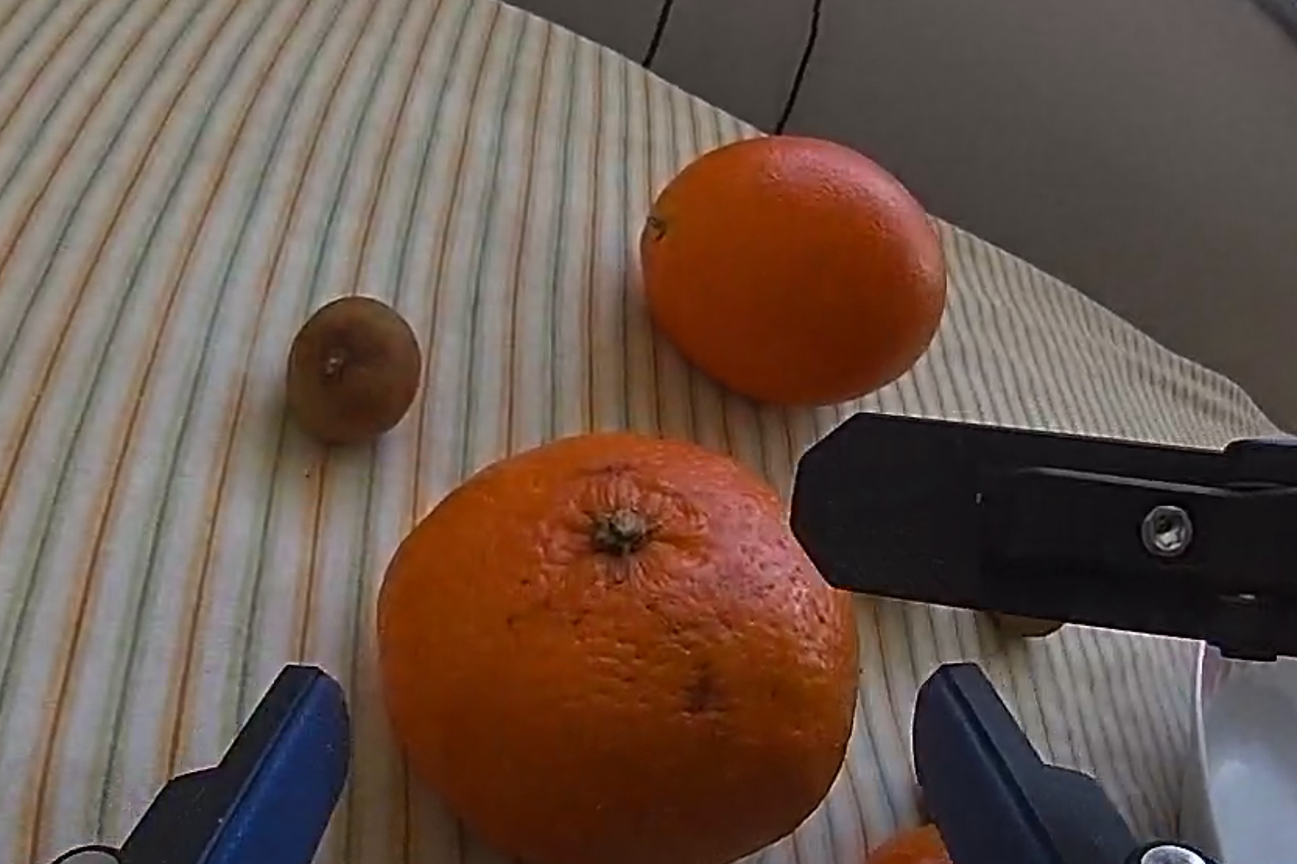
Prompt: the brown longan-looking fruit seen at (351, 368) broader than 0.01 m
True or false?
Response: true

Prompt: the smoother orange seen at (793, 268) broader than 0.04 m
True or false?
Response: true

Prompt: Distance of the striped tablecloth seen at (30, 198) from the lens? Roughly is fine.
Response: 0.16 m

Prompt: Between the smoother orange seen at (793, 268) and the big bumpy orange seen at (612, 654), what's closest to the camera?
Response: the big bumpy orange

